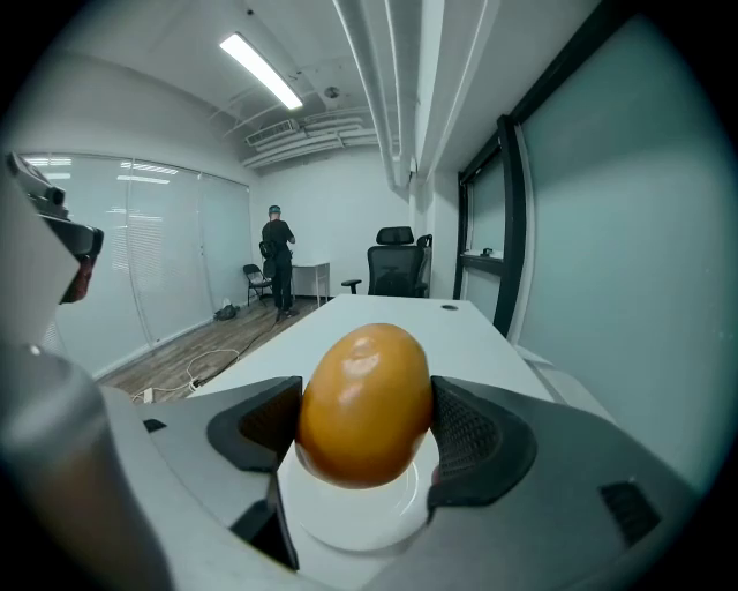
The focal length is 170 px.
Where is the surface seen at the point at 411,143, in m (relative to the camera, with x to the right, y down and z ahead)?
(0.399, -1.422, 1.337)

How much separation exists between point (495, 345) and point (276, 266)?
2725 mm

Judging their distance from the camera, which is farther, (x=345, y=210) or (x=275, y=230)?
(x=345, y=210)

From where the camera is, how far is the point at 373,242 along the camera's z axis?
2959 millimetres

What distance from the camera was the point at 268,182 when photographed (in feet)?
9.640

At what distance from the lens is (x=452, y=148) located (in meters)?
1.071

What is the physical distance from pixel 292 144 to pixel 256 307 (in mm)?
2965

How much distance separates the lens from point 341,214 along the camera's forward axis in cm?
291.6

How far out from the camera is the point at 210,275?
89.81 inches

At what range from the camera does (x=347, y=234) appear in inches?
117.86

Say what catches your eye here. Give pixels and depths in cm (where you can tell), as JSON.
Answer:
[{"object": "food", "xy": [367, 398]}, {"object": "person", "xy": [278, 260], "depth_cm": 242.2}, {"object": "office chair", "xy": [394, 269], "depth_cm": 156.6}, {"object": "plate", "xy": [359, 518]}]

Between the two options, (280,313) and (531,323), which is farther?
(280,313)

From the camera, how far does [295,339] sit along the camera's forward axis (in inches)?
16.88

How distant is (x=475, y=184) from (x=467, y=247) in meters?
0.635

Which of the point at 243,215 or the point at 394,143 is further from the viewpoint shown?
the point at 243,215

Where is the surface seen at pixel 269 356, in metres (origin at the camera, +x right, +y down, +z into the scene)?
(-0.227, 0.143, 0.352)

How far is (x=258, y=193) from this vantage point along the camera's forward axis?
2.991m

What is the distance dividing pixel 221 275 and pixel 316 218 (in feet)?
6.498
